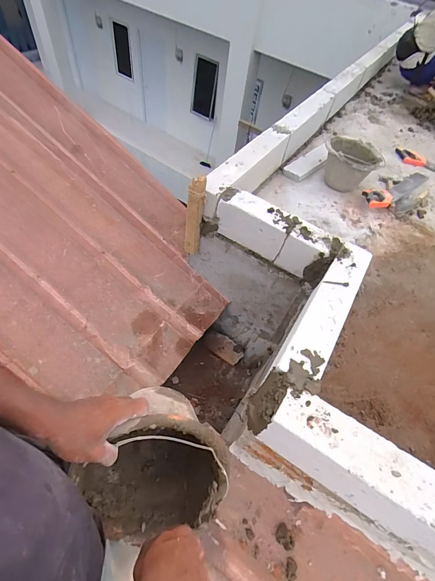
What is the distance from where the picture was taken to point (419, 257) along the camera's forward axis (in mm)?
1209

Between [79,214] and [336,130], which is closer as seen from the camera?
[79,214]

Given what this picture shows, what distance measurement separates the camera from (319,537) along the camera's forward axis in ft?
2.629

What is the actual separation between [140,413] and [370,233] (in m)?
1.192

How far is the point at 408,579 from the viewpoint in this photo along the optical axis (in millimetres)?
700

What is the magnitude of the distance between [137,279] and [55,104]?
3.062 feet

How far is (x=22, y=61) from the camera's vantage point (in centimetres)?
140.7

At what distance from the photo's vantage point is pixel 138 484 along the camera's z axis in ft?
1.873

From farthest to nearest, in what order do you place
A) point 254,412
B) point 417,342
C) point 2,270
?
1. point 2,270
2. point 417,342
3. point 254,412

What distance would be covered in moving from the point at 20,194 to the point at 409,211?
1.655 m

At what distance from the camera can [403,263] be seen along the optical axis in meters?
1.178

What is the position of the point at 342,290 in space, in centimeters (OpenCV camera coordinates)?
(34.9, 0.1, 84.1)

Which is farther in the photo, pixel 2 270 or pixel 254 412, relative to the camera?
pixel 2 270

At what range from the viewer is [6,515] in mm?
242

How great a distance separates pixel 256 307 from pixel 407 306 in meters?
0.542

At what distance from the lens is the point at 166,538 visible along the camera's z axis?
1.292 feet

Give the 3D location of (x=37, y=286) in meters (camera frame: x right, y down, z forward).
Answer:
(-0.661, -0.013, 1.108)

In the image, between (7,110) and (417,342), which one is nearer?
(417,342)

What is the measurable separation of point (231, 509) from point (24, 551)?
792 millimetres

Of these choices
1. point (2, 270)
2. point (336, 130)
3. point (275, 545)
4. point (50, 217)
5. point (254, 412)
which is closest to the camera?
point (254, 412)

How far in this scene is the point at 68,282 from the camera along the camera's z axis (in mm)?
1188

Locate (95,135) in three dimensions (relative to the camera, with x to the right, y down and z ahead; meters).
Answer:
(-0.599, -0.759, 1.481)

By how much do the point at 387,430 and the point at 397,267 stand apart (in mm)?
634
